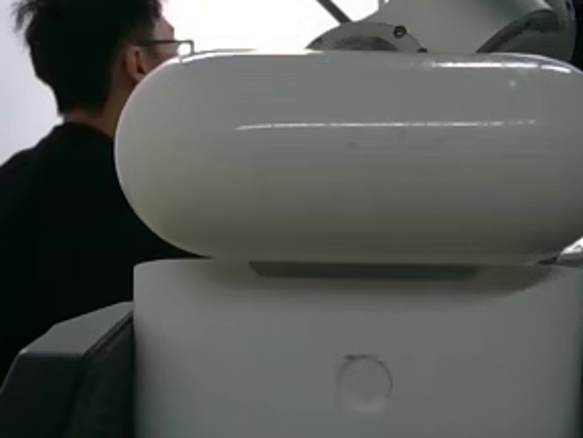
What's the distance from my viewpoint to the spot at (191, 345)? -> 86mm
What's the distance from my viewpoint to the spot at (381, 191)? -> 79mm
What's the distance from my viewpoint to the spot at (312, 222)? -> 80mm
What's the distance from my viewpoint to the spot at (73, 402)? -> 71mm
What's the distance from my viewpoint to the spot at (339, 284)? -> 87mm
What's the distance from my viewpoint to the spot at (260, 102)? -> 81mm
